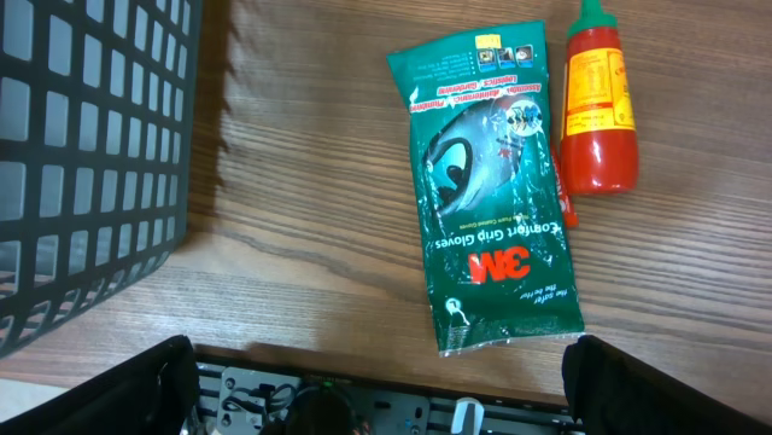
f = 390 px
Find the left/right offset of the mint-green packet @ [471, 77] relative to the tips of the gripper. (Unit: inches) Right 2.9 inches
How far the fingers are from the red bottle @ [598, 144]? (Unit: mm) 304 millimeters
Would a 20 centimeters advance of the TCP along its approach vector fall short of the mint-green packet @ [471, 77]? Yep
